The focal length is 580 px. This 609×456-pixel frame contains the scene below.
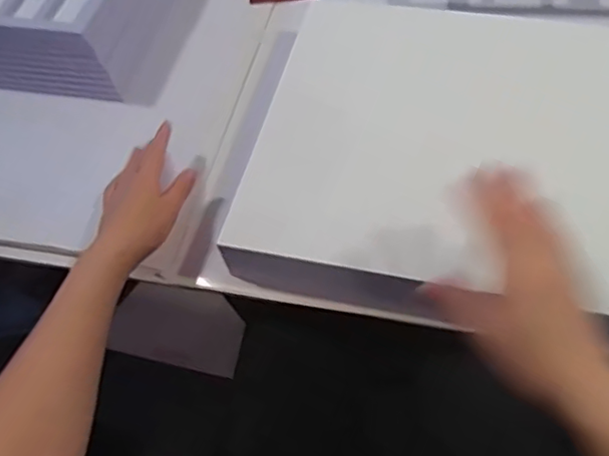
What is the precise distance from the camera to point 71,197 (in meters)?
0.726

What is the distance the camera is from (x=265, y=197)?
1.883 ft

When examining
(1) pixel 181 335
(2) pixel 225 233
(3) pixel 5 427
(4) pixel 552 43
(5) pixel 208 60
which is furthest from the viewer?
(1) pixel 181 335

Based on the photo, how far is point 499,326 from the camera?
0.378 m

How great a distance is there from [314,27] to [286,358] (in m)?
0.400

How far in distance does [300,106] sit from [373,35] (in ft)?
0.483

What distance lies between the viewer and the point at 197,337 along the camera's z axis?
1200 mm

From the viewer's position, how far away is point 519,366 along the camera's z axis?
1.210ft

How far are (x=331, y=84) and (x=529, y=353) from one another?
389 millimetres

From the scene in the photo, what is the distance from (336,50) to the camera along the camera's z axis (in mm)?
669

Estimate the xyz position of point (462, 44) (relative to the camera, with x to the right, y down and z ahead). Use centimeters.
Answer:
(19.4, -22.6, 67.4)

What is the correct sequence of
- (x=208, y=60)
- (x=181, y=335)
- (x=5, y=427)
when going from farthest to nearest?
(x=181, y=335)
(x=208, y=60)
(x=5, y=427)

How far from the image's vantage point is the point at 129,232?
565 mm

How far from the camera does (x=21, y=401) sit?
45.4cm

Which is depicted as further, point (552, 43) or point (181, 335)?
point (181, 335)

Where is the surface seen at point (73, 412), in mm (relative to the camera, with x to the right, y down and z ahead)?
(-168, 133, 472)

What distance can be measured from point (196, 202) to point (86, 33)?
0.749 ft

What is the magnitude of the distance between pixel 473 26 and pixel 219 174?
0.363 m

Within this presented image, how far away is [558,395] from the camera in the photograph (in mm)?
355

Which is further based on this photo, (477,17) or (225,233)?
(477,17)

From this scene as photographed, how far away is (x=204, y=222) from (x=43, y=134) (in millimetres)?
246

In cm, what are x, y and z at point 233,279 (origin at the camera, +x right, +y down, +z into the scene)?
(-7.1, 5.0, 62.3)
